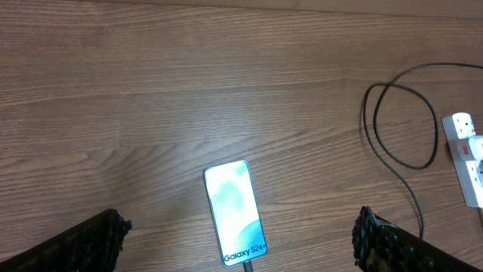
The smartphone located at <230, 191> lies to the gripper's left.
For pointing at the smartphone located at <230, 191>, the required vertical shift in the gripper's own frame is down.
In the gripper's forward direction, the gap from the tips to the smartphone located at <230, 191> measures 25 centimeters.
